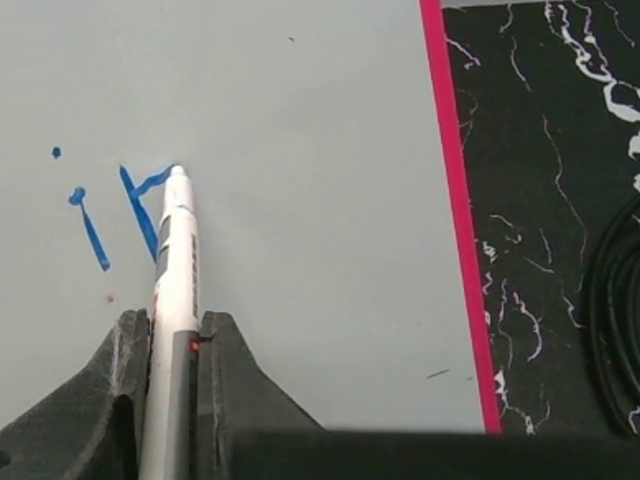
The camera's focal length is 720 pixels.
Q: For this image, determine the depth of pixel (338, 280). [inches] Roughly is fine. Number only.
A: 9
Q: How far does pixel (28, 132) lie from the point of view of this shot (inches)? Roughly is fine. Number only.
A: 7
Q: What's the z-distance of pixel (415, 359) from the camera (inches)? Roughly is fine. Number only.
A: 10
